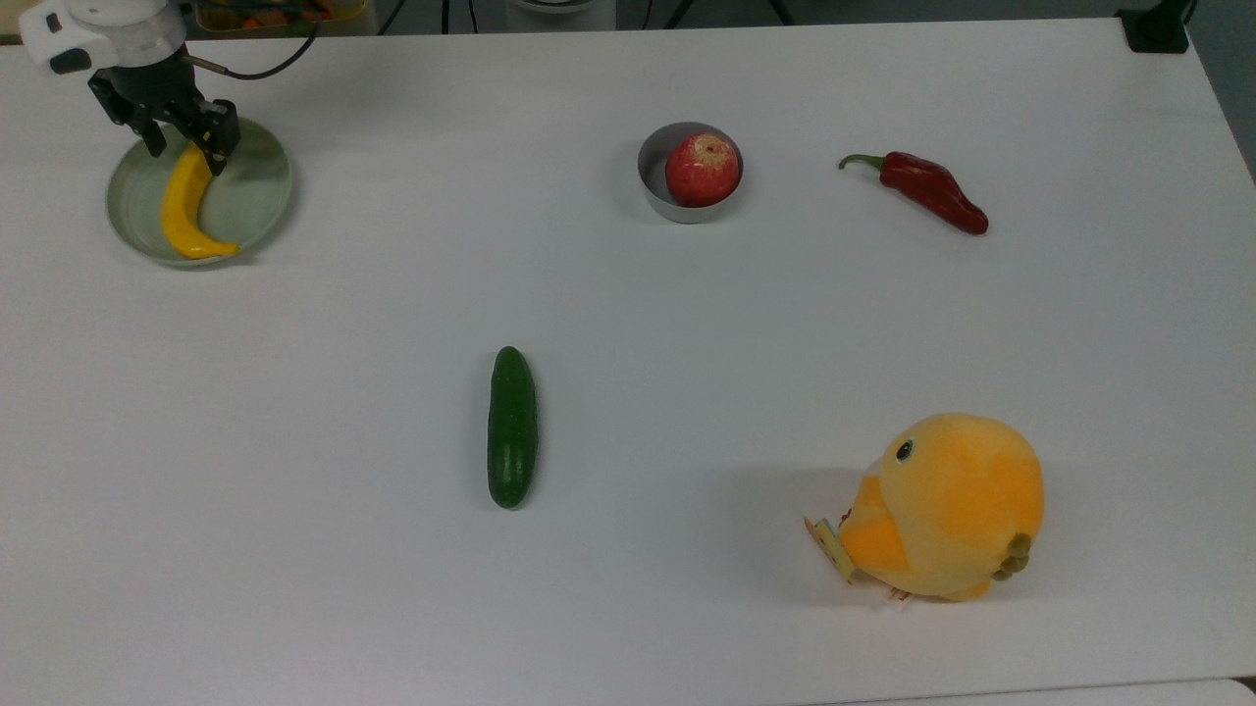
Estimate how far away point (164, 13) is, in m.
0.76
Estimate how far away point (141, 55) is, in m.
0.77
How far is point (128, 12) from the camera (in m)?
0.73
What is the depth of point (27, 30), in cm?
74.9
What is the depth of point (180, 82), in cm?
83.0
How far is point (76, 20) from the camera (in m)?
0.74
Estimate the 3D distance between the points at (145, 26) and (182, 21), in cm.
4.7
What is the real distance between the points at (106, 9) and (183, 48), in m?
0.09
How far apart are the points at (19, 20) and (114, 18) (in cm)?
9.8
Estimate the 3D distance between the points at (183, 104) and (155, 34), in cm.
10.2
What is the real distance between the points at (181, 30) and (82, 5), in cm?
8.2
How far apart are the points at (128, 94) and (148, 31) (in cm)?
9.2
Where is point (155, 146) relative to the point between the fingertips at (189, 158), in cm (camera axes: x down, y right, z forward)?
-1.0, -3.0, -1.4
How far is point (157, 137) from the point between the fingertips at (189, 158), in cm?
3.6
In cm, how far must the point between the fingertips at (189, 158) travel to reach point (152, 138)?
4.0
